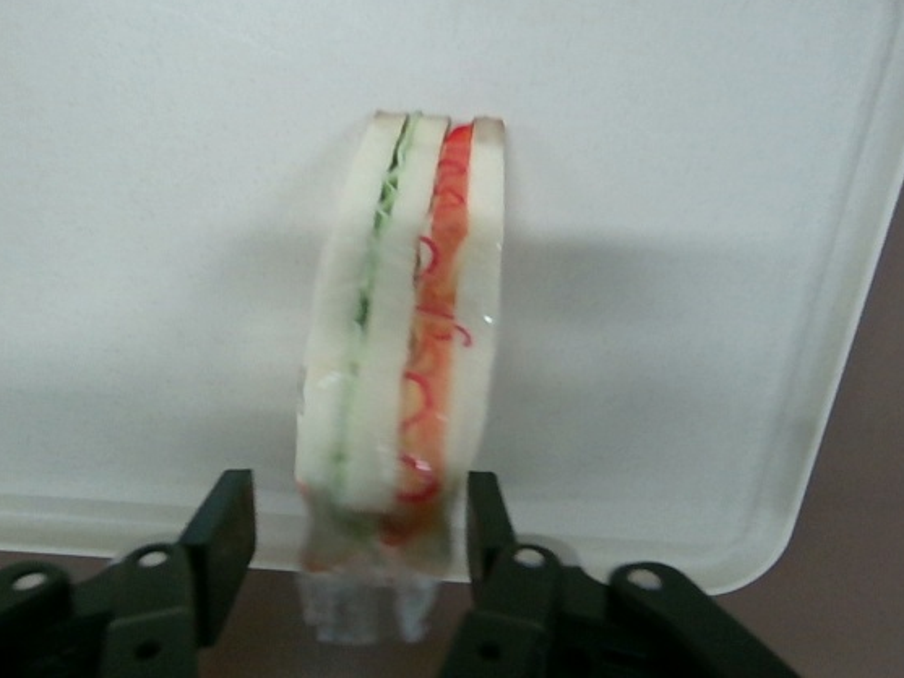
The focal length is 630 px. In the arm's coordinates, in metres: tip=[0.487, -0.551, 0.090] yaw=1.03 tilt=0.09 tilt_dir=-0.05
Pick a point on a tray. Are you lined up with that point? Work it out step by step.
Tray: at (133, 86)
Going straight down, the gripper lands at: (363, 498)
Gap right in the picture ≈ -0.076 m
Gap up in the picture ≈ 0.109 m
Picture right, in the arm's axes = (cos(yaw), sin(yaw)) = (cos(1.03), sin(1.03)) = (0.515, 0.857)
Picture up, in the arm's axes = (-sin(yaw), cos(yaw)) = (-0.857, 0.515)
Move = gap right × picture right + gap up × picture up = -0.076 × (0.515, 0.857) + 0.109 × (-0.857, 0.515) = (-0.133, -0.009) m
Goal = tip + move = (0.487, -0.551) + (-0.133, -0.009) = (0.354, -0.560) m
Distance to move = √((-0.133)² + (-0.009)²) = 0.133 m
Lined up (within 0.02 m)? 0.133 ≥ 0.02, so no
